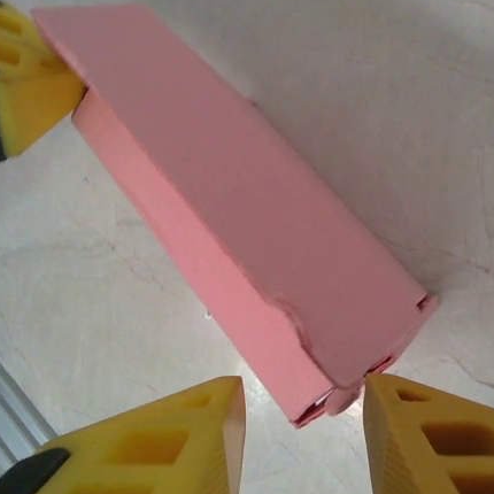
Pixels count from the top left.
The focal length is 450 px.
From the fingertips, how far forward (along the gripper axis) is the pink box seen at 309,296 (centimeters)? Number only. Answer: 3.6
